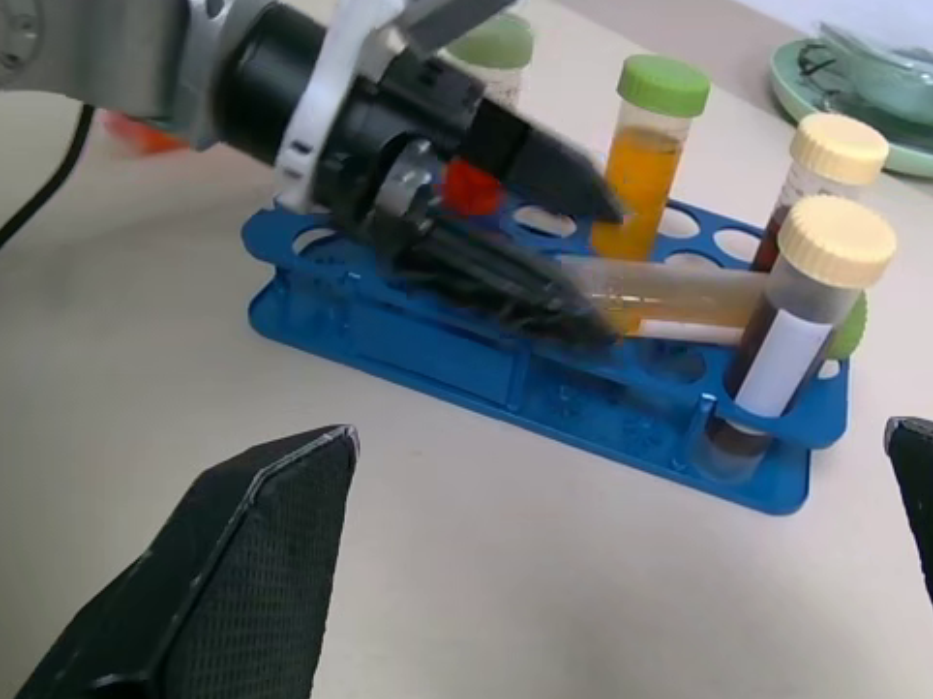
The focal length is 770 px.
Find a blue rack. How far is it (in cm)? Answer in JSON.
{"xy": [632, 405], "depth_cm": 31.7}
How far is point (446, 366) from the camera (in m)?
0.299
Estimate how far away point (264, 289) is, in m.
0.325
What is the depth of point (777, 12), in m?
0.709
